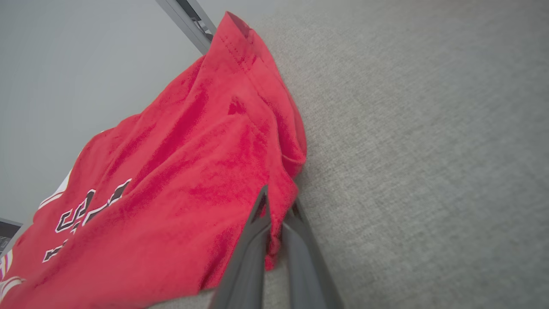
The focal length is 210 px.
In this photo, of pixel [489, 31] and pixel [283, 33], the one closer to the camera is pixel [489, 31].
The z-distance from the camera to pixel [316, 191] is nine centimetres.
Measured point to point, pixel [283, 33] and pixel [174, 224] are eighteen centimetres apart.
